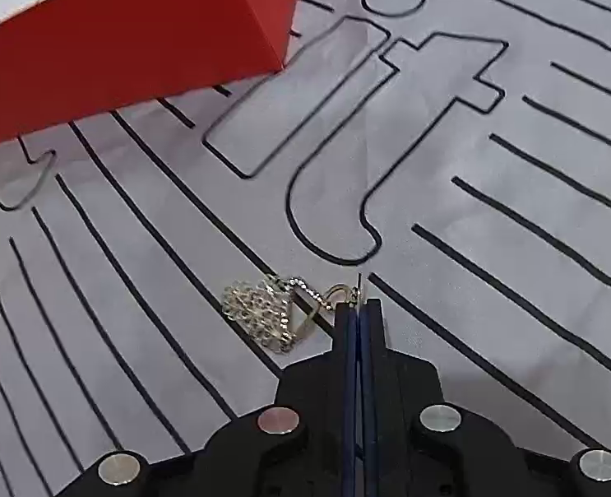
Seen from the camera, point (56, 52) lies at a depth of 18 centimetres.
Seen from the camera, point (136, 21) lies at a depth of 16 centimetres.
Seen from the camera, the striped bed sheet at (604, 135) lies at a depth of 13 centimetres.
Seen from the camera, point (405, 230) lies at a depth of 14 centimetres.
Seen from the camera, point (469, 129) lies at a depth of 15 centimetres.
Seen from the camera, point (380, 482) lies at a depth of 7 centimetres.
